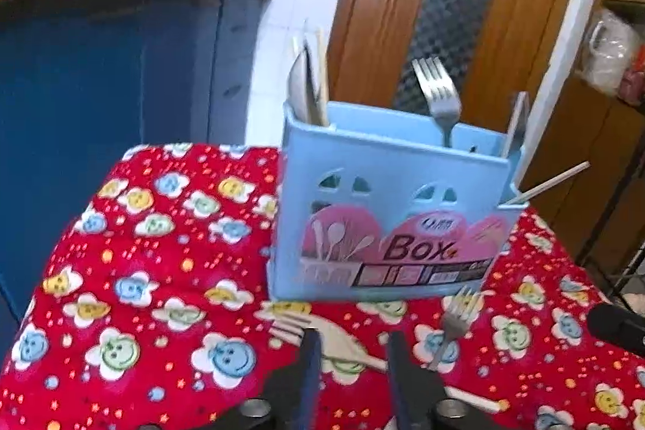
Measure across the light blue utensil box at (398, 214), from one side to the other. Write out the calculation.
Actual span ≈ 14.2 cm
Edges: (389, 300), (409, 113)
Span in the image = √((409 - 389)² + (300 - 113)²) = 188 px
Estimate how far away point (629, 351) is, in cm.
13.3
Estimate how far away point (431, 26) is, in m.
1.150
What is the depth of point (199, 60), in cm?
82.7
